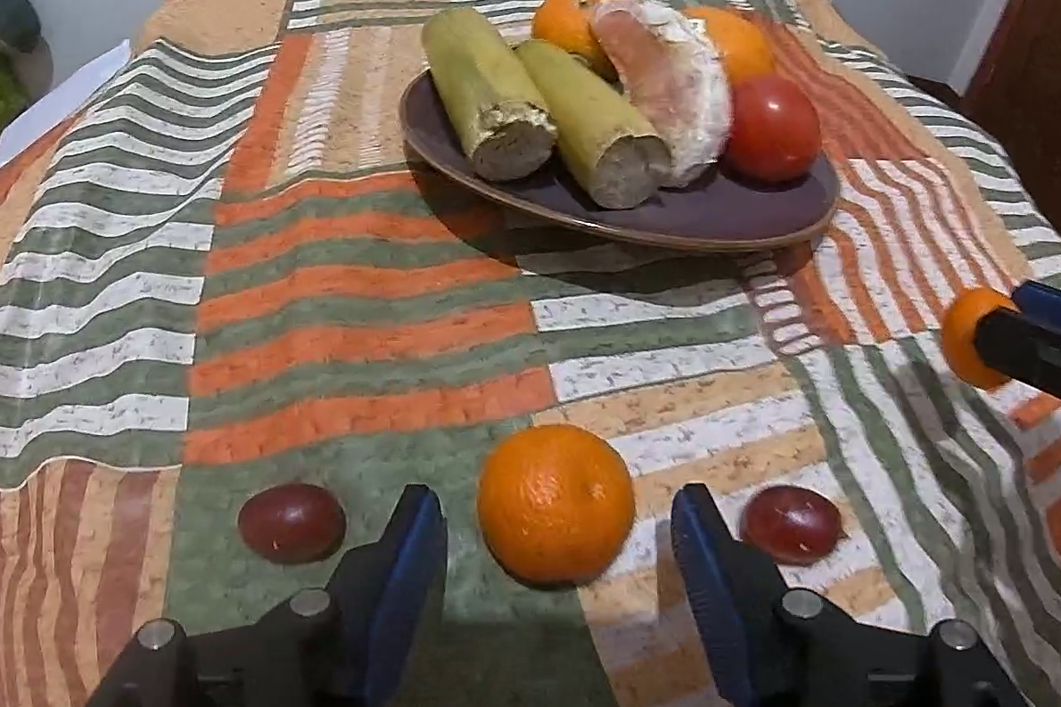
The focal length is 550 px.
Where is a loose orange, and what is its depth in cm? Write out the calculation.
Location: (556, 502)
Edge pixels: (476, 505), (636, 505)
Size in pixels = 636 - 476 = 160 px
Actual size ≈ 3.6 cm
Distance = focal length × actual size / size in pixels = 550 × 3.6 / 160 = 12.4 cm
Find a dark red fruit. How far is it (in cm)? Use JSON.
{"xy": [291, 522], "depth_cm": 11.9}
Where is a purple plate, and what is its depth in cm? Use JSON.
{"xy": [701, 217], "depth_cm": 19.5}
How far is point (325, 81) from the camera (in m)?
0.249
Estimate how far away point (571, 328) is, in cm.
17.1
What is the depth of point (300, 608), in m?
0.074
